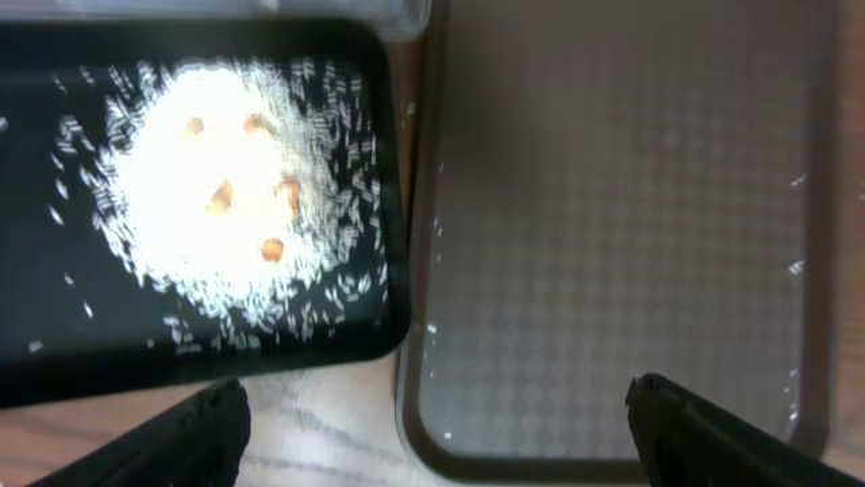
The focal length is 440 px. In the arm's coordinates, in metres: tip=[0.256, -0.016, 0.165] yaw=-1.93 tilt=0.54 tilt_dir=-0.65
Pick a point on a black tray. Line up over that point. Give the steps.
Black tray: pixel (88, 342)
Where the gripper would land: (386, 317)
Offset right in the image: about -0.165 m
Offset up in the image: about -0.014 m
Image right, in the arm's axes = (cos(yaw), sin(yaw)) = (cos(-1.93), sin(-1.93)) = (-0.352, -0.936)
Image up, in the arm's axes = (-sin(yaw), cos(yaw)) = (0.936, -0.352)
Move = offset right * image right + offset up * image up = -0.165 * (-0.352, -0.936) + (-0.014) * (0.936, -0.352) = (0.045, 0.159) m
Goal = tip + move = (0.256, -0.016) + (0.045, 0.159) = (0.301, 0.143) m
Length of the move = sqrt(0.045^2 + 0.159^2) = 0.165 m
Lined up to begin with (within 0.02 m)? 0.165 >= 0.02, so no
